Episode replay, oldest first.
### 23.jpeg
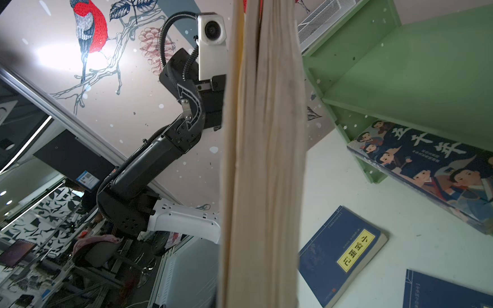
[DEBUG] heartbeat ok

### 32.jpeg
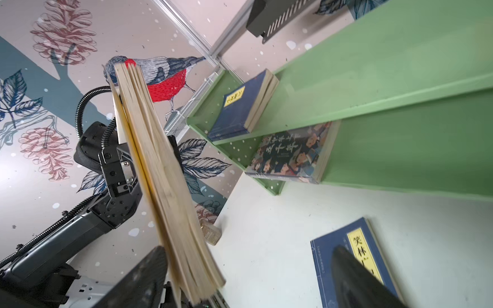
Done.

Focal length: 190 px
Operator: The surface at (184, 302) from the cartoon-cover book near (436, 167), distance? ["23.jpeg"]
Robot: 77.1cm
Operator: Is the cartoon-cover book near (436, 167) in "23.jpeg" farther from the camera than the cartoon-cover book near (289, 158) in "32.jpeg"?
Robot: no
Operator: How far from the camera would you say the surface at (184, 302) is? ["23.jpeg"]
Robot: 66.7cm
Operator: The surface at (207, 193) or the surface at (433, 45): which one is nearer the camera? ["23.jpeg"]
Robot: the surface at (433, 45)
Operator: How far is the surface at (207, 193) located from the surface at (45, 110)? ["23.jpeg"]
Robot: 61.5cm
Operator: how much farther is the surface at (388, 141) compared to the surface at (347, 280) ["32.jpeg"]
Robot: 22.6cm
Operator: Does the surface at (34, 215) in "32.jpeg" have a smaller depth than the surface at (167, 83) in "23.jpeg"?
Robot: no
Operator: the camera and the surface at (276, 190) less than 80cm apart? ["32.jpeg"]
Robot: yes
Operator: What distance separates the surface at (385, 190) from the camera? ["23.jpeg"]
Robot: 46.0cm
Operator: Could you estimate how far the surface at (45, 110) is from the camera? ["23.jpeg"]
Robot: 62.3cm
